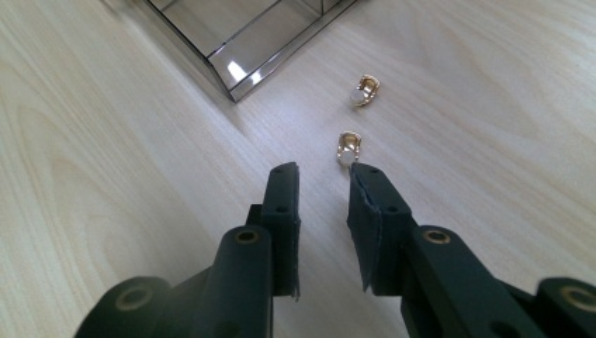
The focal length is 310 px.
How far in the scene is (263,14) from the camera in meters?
0.166

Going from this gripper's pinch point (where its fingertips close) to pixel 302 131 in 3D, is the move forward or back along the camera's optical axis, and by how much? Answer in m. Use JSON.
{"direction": "forward", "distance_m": 0.029}

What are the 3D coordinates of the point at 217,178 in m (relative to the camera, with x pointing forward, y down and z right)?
(0.138, 0.004, -0.036)

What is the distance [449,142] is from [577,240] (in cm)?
5.9

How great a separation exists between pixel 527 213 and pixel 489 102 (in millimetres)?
51

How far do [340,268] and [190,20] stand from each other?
153 millimetres

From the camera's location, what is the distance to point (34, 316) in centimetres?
12.5

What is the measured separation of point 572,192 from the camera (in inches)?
4.82

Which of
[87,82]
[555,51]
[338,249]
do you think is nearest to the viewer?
[338,249]

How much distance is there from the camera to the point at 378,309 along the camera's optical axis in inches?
4.48

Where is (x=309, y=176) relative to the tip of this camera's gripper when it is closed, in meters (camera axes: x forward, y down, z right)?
(0.022, -0.003, -0.003)

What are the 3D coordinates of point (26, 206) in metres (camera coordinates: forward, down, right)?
(0.142, 0.018, -0.127)

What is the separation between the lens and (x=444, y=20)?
0.155 metres

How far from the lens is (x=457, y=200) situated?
4.94 inches

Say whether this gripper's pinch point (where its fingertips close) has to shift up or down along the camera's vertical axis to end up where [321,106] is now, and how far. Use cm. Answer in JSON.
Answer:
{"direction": "up", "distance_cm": 3.6}

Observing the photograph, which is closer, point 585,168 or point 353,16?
point 585,168

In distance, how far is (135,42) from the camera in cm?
16.9

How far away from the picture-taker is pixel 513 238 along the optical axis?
0.119m

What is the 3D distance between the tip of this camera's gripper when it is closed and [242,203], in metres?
0.039

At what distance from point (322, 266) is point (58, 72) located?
0.578 feet

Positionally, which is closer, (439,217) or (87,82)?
(439,217)

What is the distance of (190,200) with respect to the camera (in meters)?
0.135

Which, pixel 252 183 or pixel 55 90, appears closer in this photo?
pixel 252 183

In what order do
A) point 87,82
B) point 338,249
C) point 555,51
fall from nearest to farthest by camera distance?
point 338,249, point 555,51, point 87,82

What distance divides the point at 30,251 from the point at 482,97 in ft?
0.706

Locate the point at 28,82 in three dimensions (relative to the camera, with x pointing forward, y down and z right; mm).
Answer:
(168, -48, -149)
